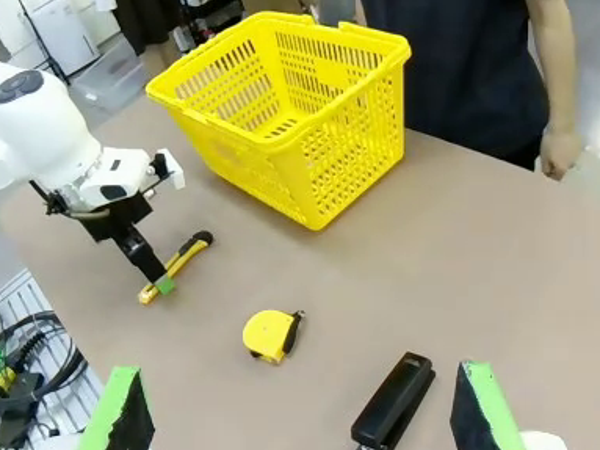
How far away from the viewer does the surface at 317,449 sit? Answer in cm. A rough figure will do. Tell me briefly. -> Close to 56 centimeters.
Report the point-to-point distance between the surface at 25,207 and the surface at 390,336. Answer in cm. A rough figure will do. Tell me briefly. -> ~83 centimeters
Which one's nearer, the surface at 594,265 or the surface at 82,88? Tell me briefly. -> The surface at 594,265, it seems.
Which is closer: the surface at 549,185, the surface at 25,207? Answer in a sentence. -> Pretty sure it's the surface at 549,185.
